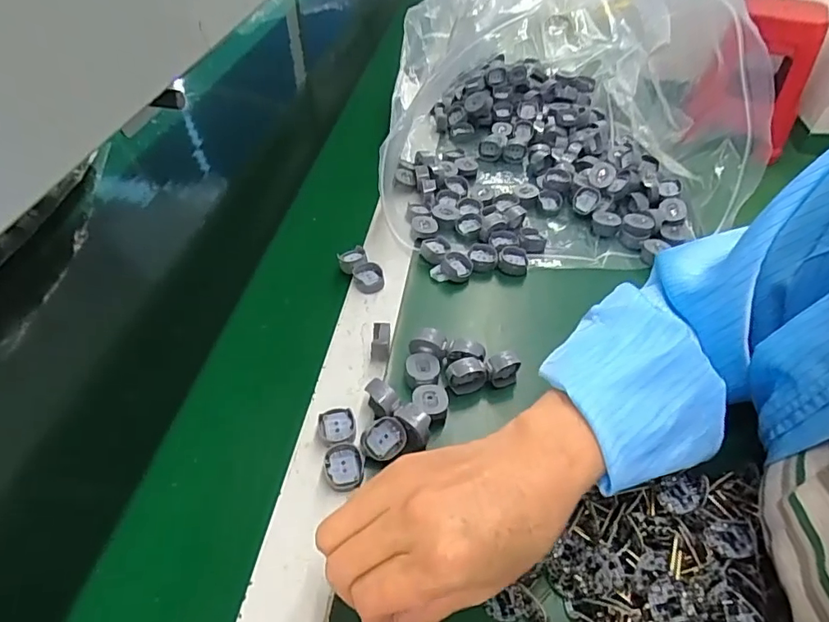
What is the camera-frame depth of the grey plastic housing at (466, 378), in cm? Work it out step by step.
Edge pixels: (444, 375), (487, 375)
True size across the line of sight ≈ 3.2 cm
Size in the image = 487 - 444 = 43 px
Focal length ≈ 520 px
Distance = focal length × true size / size in the image = 520 × 3.2 / 43 = 38.7 cm
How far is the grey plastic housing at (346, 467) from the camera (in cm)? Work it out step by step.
Edge pixels: (344, 443), (344, 492)
True size across the line of sight ≈ 3.2 cm
Size in the image = 492 - 443 = 49 px
Distance = focal length × true size / size in the image = 520 × 3.2 / 49 = 34.0 cm
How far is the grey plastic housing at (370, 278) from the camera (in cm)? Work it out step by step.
Edge pixels: (368, 261), (368, 294)
True size across the line of sight ≈ 3.0 cm
Size in the image = 294 - 261 = 33 px
Distance = focal length × true size / size in the image = 520 × 3.0 / 33 = 47.3 cm
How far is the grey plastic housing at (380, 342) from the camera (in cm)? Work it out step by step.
Edge pixels: (381, 322), (380, 362)
True size across the line of sight ≈ 3.1 cm
Size in the image = √((381 - 380)² + (362 - 322)²) = 40 px
Distance = focal length × true size / size in the image = 520 × 3.1 / 40 = 40.3 cm
